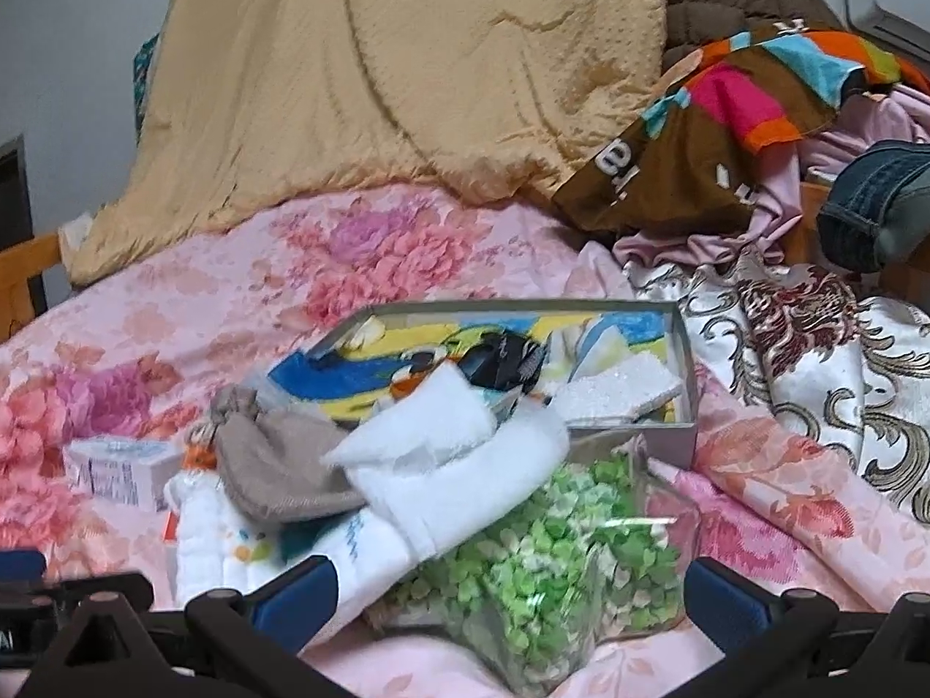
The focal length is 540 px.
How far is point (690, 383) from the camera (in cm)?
39.8
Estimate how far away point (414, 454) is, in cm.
25.6
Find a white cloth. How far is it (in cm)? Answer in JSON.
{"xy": [437, 508], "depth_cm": 22.8}
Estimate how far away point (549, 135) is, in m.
0.866
